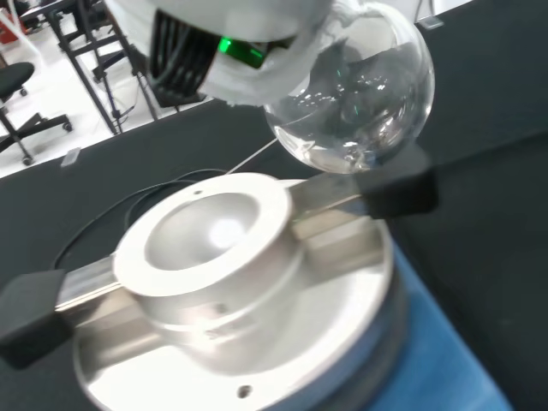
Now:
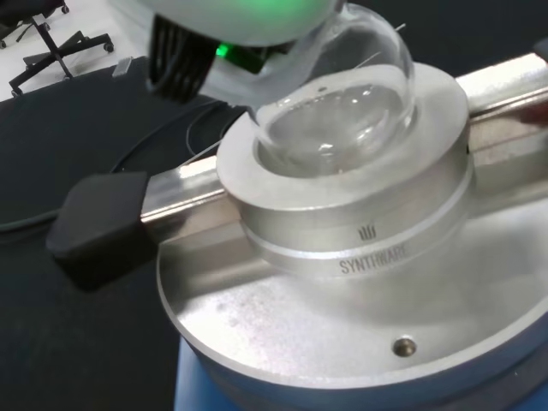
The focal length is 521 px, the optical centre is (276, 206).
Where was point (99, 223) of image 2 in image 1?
[24, 315]
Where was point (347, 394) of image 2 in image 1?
out of view
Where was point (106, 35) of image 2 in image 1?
[65, 116]
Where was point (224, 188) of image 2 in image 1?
[119, 281]
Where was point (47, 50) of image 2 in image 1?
[6, 133]
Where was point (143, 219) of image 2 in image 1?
[58, 309]
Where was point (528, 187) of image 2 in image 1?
[346, 262]
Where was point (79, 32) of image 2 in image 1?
[37, 114]
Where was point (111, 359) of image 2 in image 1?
out of view
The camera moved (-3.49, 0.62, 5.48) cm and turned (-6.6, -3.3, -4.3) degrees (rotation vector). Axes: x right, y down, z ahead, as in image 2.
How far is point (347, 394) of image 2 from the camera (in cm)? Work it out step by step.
In image 1: out of view, so can't triangulate
Depth ≈ 12.7 cm
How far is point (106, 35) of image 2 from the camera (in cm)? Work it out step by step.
In image 1: (65, 116)
Lens distortion: small
With the camera's turn undone = (65, 116) rotated by (6.6, 3.3, 4.3) degrees = (103, 41)
Shift in y = 41 - 35 = 6 px, too small to triangulate
Depth ≈ 350.3 cm
